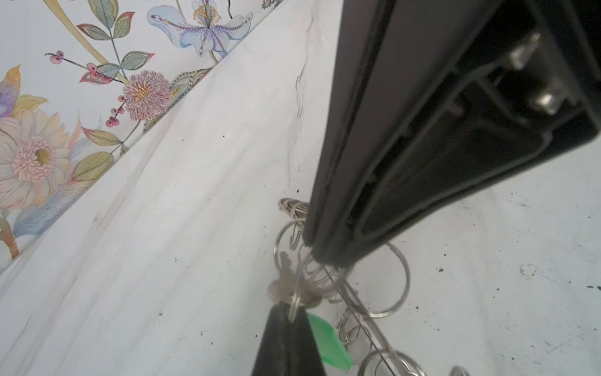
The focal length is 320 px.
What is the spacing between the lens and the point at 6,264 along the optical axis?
18.25 inches

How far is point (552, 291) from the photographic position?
0.708ft

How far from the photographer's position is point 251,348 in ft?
0.849

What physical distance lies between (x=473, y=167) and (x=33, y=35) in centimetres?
55.3

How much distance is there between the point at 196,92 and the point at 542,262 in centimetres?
51.8

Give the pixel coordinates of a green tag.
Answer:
(324, 340)

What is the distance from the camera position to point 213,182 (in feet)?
1.273

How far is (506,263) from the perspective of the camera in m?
0.233

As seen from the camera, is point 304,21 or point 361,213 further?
point 304,21

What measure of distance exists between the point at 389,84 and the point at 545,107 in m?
0.039

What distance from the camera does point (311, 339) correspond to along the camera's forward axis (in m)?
0.084

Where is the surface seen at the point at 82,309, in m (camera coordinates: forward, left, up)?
(0.341, 0.230, -0.117)

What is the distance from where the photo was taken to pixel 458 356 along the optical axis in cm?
21.4

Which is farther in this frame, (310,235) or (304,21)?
(304,21)

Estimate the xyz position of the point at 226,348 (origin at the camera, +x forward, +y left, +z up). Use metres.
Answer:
(0.266, 0.060, -0.116)

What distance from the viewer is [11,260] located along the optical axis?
0.467 m

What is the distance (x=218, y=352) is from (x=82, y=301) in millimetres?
187

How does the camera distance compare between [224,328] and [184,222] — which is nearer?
[224,328]
